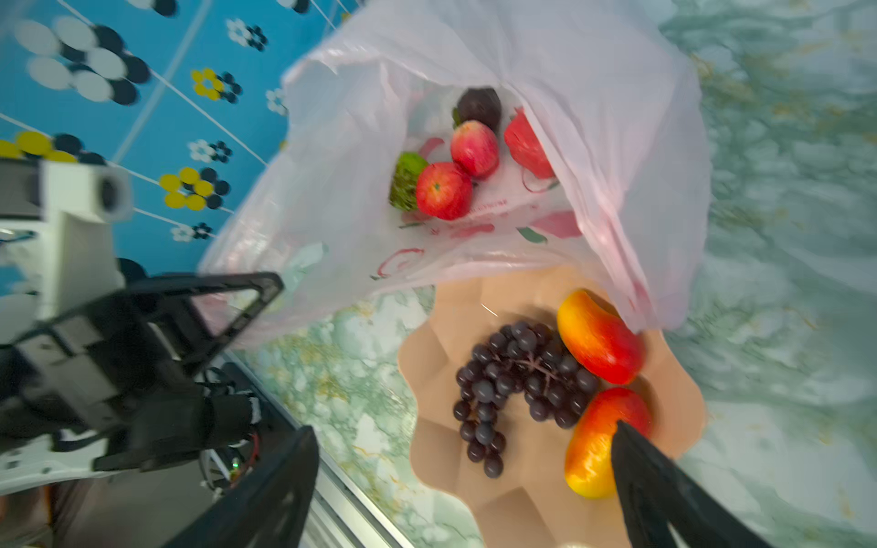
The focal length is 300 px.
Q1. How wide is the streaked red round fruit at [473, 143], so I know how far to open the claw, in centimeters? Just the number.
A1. 6.5

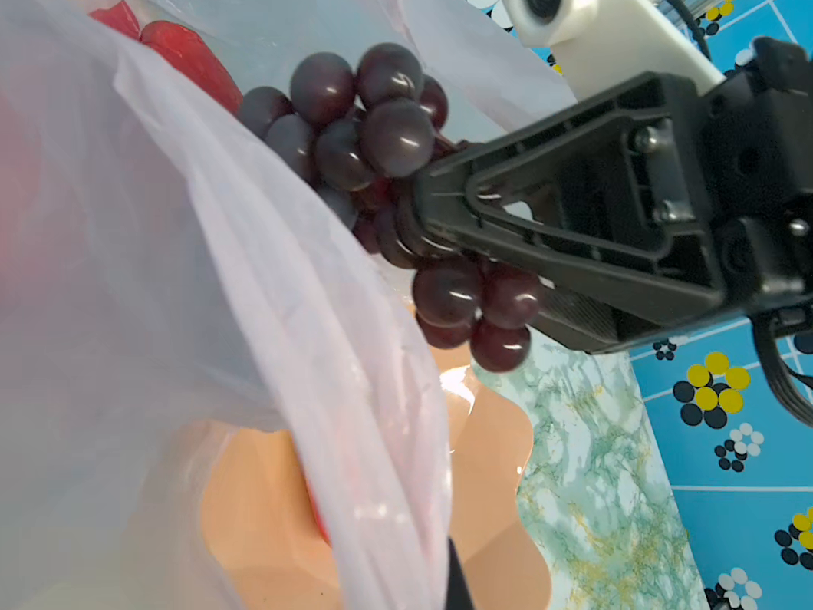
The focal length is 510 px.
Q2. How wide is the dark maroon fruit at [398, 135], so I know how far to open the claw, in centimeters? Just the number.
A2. 1.8

